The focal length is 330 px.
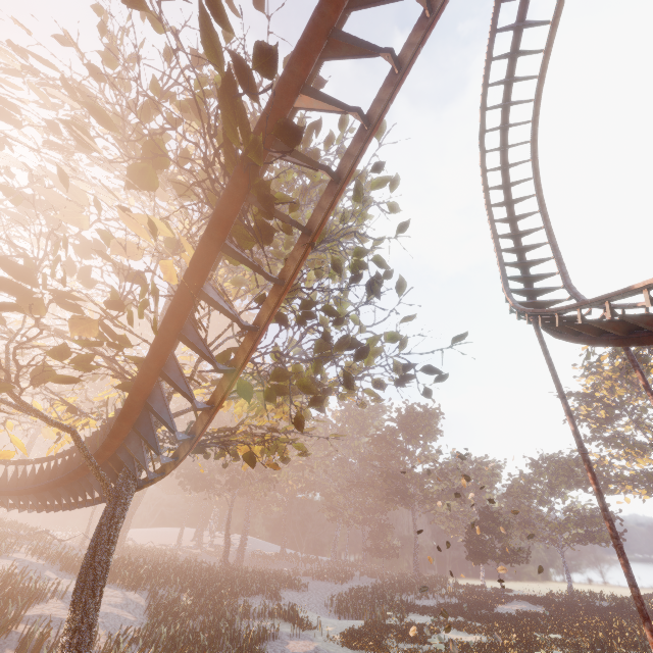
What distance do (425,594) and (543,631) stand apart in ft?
46.8

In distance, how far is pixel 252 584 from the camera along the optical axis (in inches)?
1417

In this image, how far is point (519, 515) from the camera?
191 feet

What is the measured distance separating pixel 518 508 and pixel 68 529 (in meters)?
97.5

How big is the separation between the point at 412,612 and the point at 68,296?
38.9 m

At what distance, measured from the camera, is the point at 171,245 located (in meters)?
8.32

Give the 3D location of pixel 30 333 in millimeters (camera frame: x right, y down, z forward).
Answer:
(-30809, 689, 33938)

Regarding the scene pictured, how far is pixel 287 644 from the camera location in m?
20.1

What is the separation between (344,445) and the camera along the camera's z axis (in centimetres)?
7738

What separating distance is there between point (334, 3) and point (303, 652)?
89.8 feet

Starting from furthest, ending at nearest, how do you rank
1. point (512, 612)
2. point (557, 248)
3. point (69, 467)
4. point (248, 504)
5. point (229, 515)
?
point (248, 504), point (229, 515), point (512, 612), point (557, 248), point (69, 467)

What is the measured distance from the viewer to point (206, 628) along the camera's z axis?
19.6 meters

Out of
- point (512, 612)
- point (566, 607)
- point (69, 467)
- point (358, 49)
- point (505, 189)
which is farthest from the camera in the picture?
point (566, 607)

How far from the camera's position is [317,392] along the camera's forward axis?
7.85 m

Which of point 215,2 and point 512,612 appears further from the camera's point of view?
point 512,612

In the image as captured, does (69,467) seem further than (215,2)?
Yes

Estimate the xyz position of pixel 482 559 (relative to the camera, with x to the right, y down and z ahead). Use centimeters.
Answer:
(1780, 2667, 3734)

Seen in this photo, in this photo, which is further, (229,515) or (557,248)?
(229,515)

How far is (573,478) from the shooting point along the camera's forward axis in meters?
52.6

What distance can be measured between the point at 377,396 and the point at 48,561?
101 ft

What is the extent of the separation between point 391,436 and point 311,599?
27.1 meters

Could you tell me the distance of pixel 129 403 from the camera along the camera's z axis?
253 inches

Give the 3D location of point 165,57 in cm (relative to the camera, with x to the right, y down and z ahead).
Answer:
(-342, -572, 695)
